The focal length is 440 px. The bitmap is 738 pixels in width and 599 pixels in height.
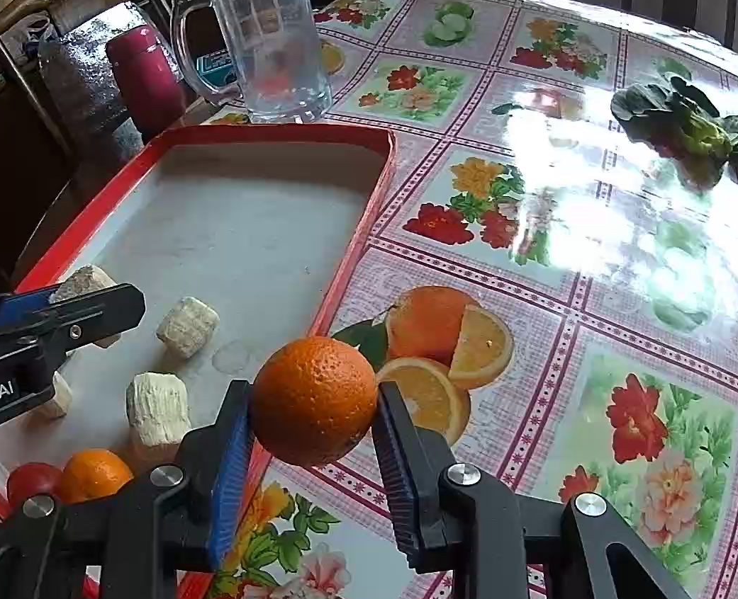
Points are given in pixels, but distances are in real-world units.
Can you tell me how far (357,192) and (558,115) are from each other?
19.4 cm

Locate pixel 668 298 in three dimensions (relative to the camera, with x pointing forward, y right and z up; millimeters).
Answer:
(204, 171, -1)

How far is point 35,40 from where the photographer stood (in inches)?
30.63

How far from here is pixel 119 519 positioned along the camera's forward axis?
0.197ft

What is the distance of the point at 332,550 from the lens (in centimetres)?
15.0

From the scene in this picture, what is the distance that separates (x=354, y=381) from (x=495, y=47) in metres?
0.404

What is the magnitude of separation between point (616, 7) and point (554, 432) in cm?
151.0

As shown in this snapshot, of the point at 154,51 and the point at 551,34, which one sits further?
the point at 154,51

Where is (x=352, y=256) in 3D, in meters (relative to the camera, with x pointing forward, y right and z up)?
(0.216, -0.008, 0.021)

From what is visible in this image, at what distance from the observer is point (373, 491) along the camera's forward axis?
165 mm

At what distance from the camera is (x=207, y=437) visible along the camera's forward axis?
90mm

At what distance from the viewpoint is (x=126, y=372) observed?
0.687 ft

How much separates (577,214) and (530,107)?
0.132m

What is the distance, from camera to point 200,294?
0.787 ft

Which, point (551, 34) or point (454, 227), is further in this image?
point (551, 34)

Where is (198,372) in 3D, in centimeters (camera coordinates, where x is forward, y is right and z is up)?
(20.6, -8.5, -3.7)

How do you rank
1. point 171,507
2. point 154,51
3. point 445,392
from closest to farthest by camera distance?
1. point 171,507
2. point 445,392
3. point 154,51

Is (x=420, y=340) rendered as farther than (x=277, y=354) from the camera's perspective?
Yes

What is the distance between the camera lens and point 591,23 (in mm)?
361

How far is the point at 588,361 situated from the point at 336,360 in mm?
140

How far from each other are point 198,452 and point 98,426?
0.150m

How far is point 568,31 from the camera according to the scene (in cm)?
36.3

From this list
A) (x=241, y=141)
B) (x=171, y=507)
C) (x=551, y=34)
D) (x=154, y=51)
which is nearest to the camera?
(x=171, y=507)
